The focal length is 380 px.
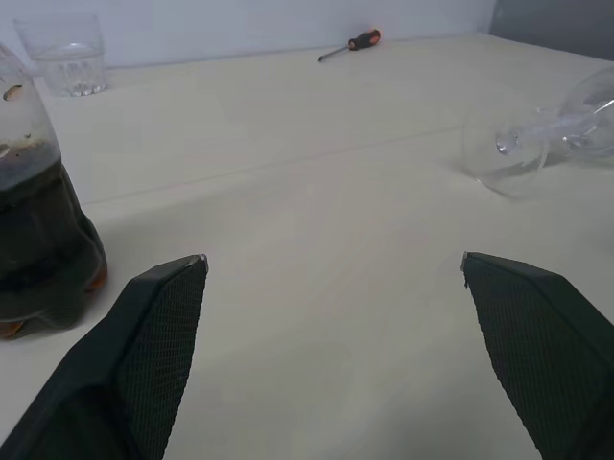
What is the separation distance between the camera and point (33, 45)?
0.439 m

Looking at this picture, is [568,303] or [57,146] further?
[57,146]

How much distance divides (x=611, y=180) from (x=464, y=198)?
12.4cm

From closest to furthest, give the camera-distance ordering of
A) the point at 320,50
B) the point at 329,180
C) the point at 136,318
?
the point at 136,318 < the point at 329,180 < the point at 320,50

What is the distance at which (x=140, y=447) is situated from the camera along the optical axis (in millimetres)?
62

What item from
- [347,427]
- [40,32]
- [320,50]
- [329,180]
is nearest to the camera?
[347,427]

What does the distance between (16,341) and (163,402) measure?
0.459 ft

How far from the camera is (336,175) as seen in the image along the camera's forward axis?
0.942 ft

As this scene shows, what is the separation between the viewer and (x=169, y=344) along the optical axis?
7.4 cm

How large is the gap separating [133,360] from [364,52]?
65.6cm

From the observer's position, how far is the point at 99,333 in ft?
0.207

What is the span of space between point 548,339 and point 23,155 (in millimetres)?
174

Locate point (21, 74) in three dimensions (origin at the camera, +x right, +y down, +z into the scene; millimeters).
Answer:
(-110, -61, 144)

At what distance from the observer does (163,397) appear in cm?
7.1

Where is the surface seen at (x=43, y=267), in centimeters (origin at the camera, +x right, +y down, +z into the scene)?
(-10.9, 1.5, 15.5)

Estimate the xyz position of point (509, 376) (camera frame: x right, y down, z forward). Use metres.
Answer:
(0.043, 0.031, 0.079)

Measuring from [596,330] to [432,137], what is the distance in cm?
30.8

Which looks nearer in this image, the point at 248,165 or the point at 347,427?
the point at 347,427

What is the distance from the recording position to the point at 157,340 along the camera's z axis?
6.9 centimetres

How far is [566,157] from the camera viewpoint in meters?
0.308

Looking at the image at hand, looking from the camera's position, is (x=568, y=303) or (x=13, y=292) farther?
(x=13, y=292)

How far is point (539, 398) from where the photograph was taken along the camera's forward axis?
70 millimetres

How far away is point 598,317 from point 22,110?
18.5 centimetres
